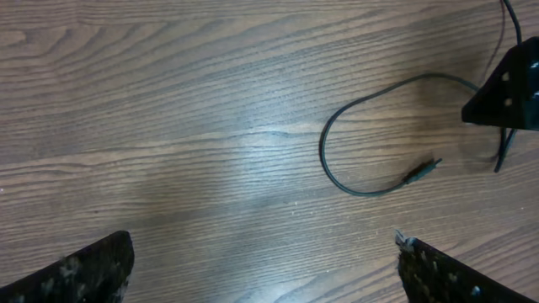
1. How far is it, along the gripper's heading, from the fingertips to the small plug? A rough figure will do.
205 millimetres.
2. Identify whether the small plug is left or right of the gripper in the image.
Right.
